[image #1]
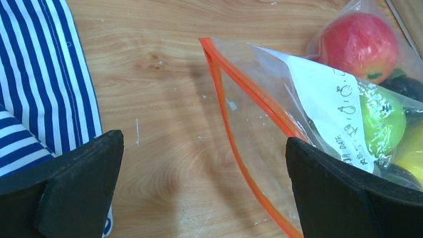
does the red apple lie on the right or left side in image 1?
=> Right
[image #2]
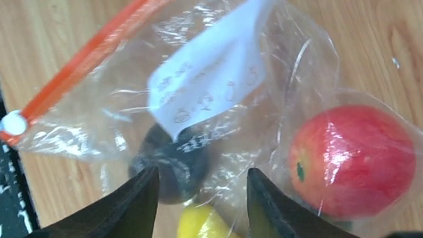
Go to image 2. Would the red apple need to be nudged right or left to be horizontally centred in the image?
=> Left
